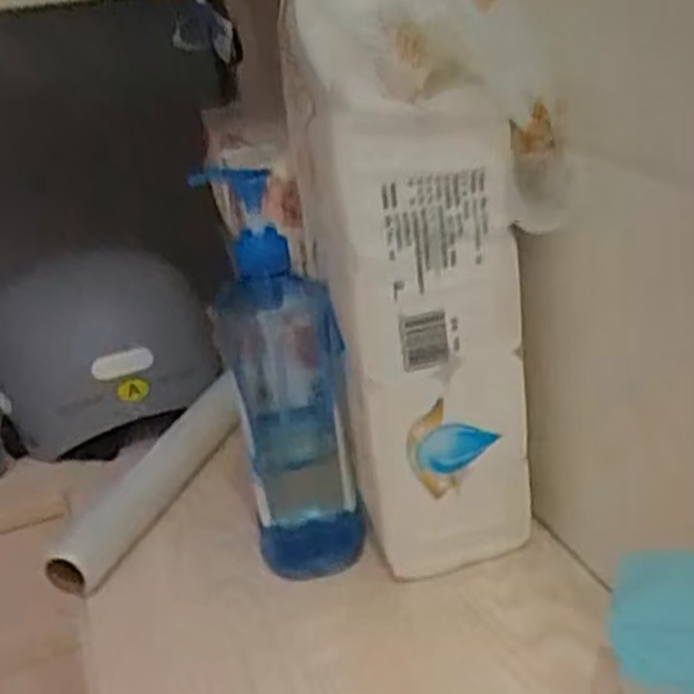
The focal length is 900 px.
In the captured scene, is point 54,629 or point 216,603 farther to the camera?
point 54,629

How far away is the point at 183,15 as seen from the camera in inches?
27.91

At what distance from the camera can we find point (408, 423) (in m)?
0.572

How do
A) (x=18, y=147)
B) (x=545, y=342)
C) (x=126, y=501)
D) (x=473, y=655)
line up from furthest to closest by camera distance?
1. (x=18, y=147)
2. (x=126, y=501)
3. (x=545, y=342)
4. (x=473, y=655)

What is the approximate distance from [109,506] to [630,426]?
0.440 metres

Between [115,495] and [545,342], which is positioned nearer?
[545,342]

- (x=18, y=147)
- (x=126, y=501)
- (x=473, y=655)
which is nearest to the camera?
(x=473, y=655)

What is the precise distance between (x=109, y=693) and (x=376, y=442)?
0.228 metres

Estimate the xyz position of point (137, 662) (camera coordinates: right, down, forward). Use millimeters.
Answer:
(-136, 206, 593)

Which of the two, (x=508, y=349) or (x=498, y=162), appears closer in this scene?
(x=498, y=162)

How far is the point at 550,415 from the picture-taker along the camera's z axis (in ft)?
2.268

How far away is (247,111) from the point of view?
3.085 ft

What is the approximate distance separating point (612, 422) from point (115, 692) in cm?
39.7

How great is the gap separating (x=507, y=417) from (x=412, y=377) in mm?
75

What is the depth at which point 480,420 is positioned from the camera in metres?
0.581

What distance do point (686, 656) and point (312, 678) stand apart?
0.788 feet

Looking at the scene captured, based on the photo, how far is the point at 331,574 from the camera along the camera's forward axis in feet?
2.143

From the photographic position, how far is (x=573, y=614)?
0.569 m

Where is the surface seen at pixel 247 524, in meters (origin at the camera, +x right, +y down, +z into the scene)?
(-0.077, 0.139, 0.703)

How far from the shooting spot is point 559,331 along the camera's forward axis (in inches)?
23.78

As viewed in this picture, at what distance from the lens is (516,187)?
20.16 inches

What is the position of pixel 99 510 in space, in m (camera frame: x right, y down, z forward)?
(-0.208, 0.139, 0.777)

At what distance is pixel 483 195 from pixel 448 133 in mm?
46
